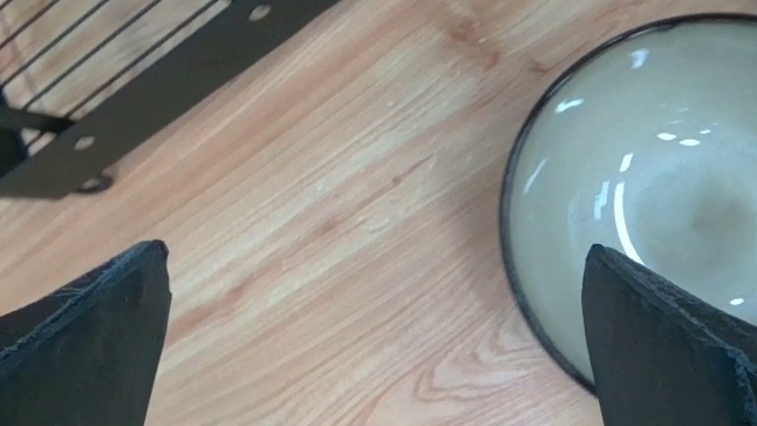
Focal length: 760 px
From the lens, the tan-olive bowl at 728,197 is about 279 mm away.
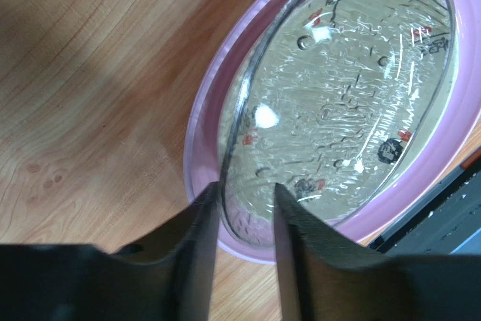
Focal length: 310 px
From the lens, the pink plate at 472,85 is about 188 mm away.
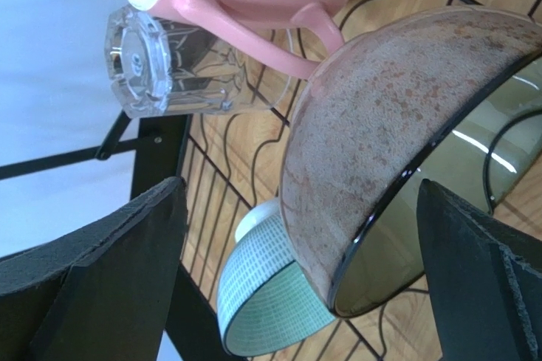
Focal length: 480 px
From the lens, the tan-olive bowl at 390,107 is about 131 mm away.
